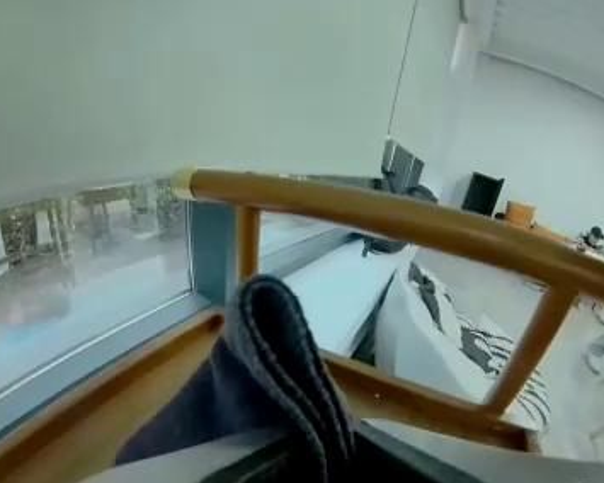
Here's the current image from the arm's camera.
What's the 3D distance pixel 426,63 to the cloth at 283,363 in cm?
185.6 cm.
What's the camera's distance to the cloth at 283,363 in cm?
8.2 cm.
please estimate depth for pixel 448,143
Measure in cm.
242.2 cm.
